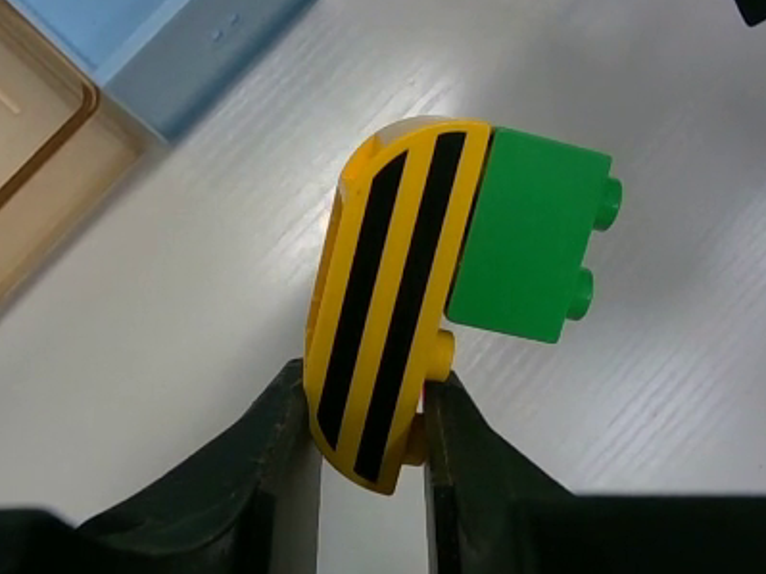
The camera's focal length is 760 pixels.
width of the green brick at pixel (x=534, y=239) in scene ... 19 millimeters
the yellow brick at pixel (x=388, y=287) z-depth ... 118 millimeters
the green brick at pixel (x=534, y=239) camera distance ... 117 millimeters
